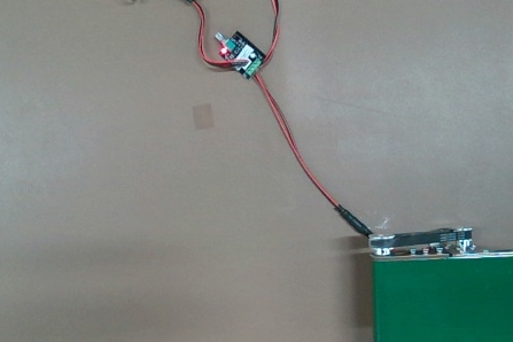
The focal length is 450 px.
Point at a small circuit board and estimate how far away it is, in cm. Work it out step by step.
Position in the image: (236, 48)
Edges: (220, 34), (257, 69)
Span in pixels = √((257 − 220)² + (69 − 34)²) = 51 px
Real span ≈ 6.4 cm
Distance from the camera = focal length × real span / span in pixels = 450 × 6.4 / 51 = 56.5 cm
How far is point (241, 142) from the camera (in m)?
0.553
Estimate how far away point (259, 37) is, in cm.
53.8
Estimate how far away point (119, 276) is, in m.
0.582
